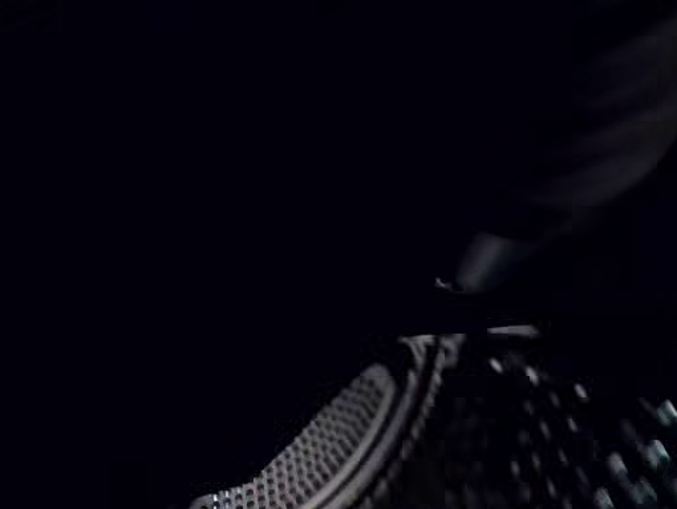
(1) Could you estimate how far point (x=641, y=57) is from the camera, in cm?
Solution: Around 5.8 centimeters.
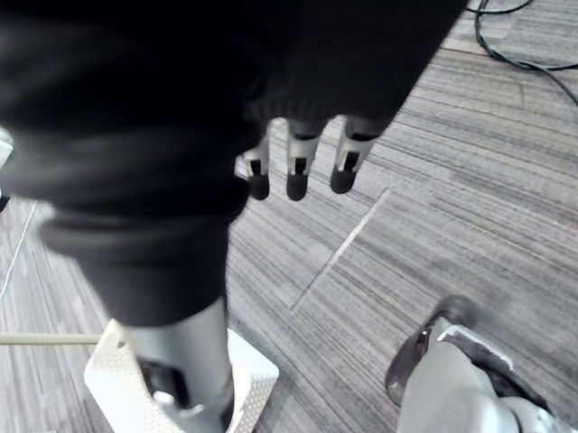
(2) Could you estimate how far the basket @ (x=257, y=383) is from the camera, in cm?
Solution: Around 48.2 centimeters.
